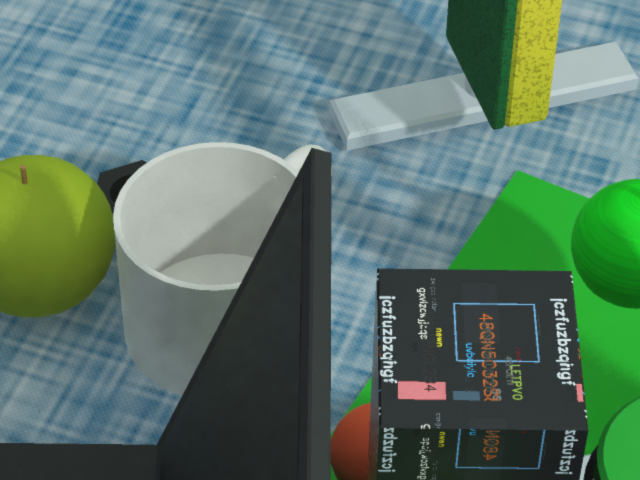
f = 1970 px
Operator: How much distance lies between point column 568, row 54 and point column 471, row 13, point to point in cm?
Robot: 12.0
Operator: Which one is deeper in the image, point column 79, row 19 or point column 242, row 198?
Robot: point column 79, row 19
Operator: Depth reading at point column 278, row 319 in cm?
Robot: 71.1
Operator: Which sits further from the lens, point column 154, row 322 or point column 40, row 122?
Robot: point column 40, row 122
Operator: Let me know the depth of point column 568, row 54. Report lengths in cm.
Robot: 103.9
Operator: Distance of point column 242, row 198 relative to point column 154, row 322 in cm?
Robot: 8.6
